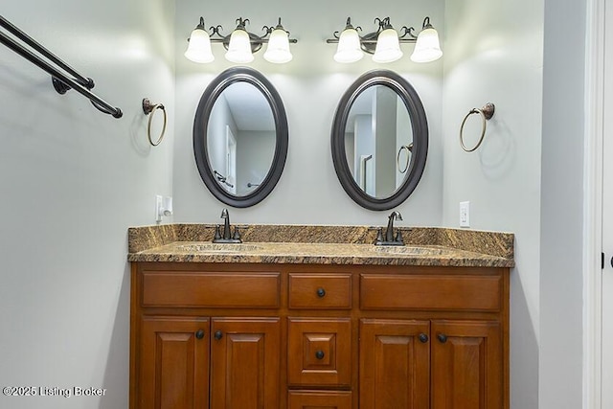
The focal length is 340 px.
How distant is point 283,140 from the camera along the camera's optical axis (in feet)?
6.50

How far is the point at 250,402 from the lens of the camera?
1.41 meters

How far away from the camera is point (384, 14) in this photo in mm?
2002

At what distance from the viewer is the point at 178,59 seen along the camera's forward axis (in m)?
1.99

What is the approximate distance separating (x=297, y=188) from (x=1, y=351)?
4.71 feet

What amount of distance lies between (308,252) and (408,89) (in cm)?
114

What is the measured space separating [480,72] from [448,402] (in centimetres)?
145

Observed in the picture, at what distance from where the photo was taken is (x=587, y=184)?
1.18 meters

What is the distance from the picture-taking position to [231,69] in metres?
1.98

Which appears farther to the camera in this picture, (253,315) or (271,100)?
(271,100)

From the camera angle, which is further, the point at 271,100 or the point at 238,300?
the point at 271,100

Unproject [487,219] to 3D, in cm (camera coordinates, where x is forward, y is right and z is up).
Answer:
(153, 80, -7)

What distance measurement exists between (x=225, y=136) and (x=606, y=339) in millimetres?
1930

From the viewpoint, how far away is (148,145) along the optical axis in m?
1.64

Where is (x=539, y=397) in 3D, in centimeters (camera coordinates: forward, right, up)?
(123, 84, -69)

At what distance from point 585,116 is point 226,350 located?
1601mm

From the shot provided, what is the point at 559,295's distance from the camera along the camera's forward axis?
1218 mm

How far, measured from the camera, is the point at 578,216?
1.20 meters

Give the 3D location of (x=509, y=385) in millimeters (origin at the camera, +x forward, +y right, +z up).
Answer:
(1381, 816, -729)

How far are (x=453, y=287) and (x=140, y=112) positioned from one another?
61.0 inches

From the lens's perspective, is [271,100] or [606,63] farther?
[271,100]
